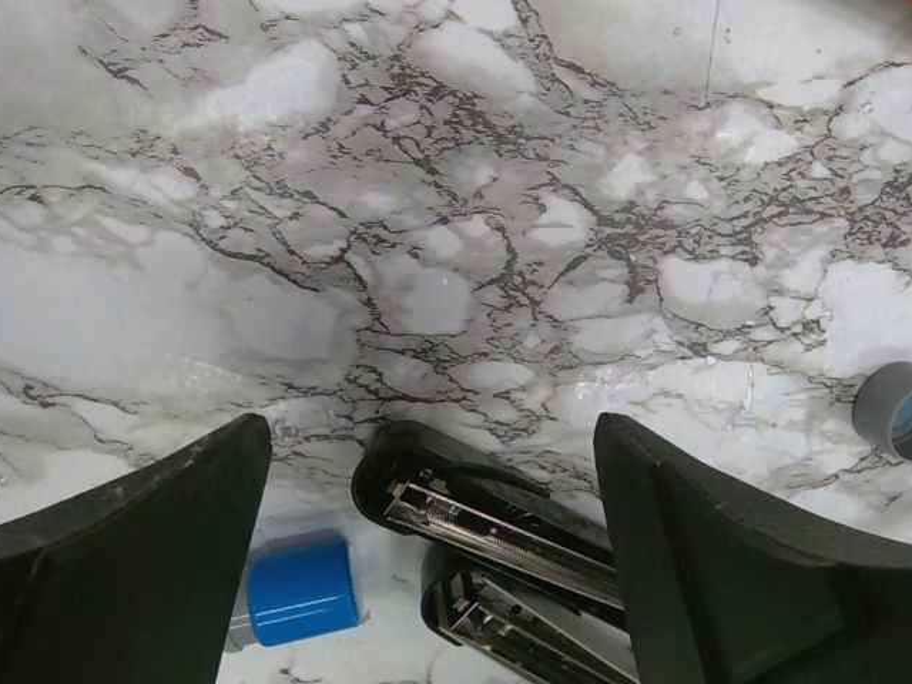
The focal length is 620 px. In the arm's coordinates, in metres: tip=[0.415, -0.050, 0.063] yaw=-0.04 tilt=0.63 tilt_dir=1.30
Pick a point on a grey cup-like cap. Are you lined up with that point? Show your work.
Grey cup-like cap: at (909, 405)
Where the gripper would land if it went straight down: (415, 370)
Offset right in the image ~ 0.180 m
Offset up in the image ~ -0.021 m
Image right, in the arm's axes = (cos(yaw), sin(yaw)) = (cos(-0.04), sin(-0.04)) = (0.999, -0.040)
Image up, in the arm's axes = (-sin(yaw), cos(yaw)) = (0.040, 0.999)
Move = offset right * image right + offset up * image up = 0.180 * (0.999, -0.040) + (-0.021) * (0.040, 0.999) = (0.179, -0.028) m
Goal = tip + move = (0.415, -0.050) + (0.179, -0.028) = (0.594, -0.078) m
Length of the move = sqrt(0.179**2 + (-0.028)**2) = 0.181 m
Lined up (within 0.02 m)? 0.181 >= 0.02, so no
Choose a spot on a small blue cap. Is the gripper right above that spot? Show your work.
Small blue cap: at (301, 583)
Where the gripper would land if it went straight down: (415, 370)
Offset right in the image ~ -0.038 m
Offset up in the image ~ -0.061 m
Image right, in the arm's axes = (cos(yaw), sin(yaw)) = (cos(-0.04), sin(-0.04)) = (0.999, -0.040)
Image up, in the arm's axes = (-sin(yaw), cos(yaw)) = (0.040, 0.999)
Move = offset right * image right + offset up * image up = -0.038 * (0.999, -0.040) + (-0.061) * (0.040, 0.999) = (-0.040, -0.059) m
Goal = tip + move = (0.415, -0.050) + (-0.040, -0.059) = (0.375, -0.109) m
Length of the move = sqrt((-0.040)**2 + (-0.059)**2) = 0.071 m
Lined up (within 0.02 m)? 0.071 >= 0.02, so no
